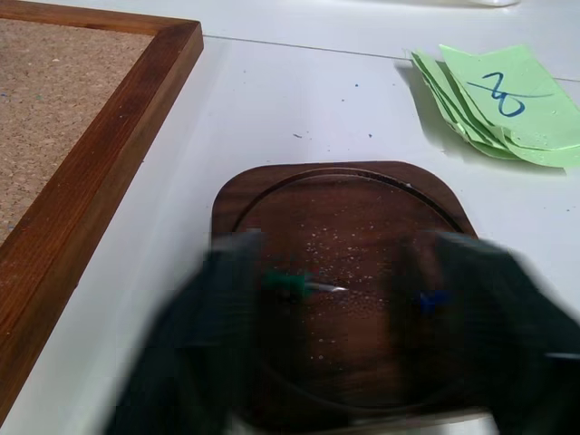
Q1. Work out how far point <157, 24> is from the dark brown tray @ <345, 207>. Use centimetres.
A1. 16.7 centimetres.

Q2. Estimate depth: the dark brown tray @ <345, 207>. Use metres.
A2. 0.143 metres.

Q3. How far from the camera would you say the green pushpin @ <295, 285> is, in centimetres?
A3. 11.9 centimetres.

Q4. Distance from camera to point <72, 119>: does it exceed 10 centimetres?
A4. Yep.

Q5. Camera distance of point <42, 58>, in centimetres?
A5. 18.3 centimetres.

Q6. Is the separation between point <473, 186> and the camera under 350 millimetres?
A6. Yep.

